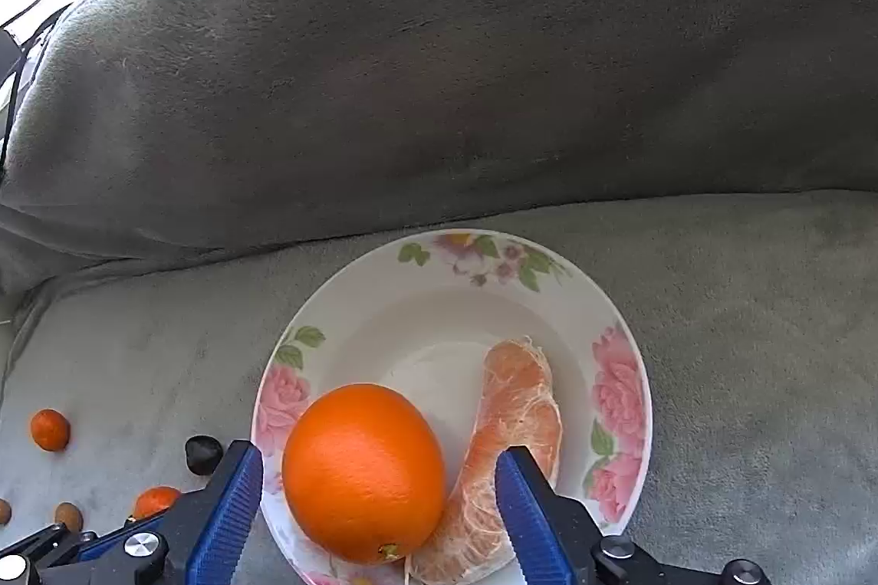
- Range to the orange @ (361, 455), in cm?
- About 17 centimetres.
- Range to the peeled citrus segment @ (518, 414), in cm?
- About 18 centimetres.
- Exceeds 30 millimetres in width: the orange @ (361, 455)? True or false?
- True.
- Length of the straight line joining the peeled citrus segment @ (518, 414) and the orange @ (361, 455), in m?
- About 0.06 metres.
